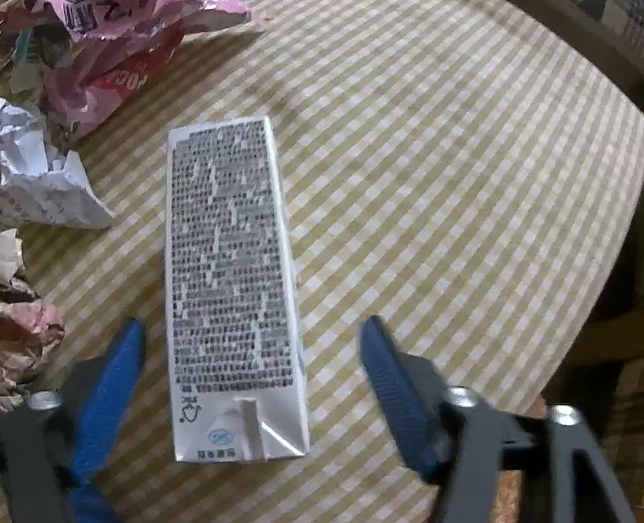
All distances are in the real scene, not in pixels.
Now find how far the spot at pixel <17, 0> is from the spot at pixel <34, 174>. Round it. About 12 centimetres.
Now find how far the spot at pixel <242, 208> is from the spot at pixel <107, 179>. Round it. About 11 centimetres.
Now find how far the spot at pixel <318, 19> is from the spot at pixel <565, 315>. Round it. About 22 centimetres.
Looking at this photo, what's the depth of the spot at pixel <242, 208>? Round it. Its depth is about 11 centimetres.
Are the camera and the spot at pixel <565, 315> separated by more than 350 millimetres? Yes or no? No.
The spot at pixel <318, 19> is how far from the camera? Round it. Maybe 21 centimetres.
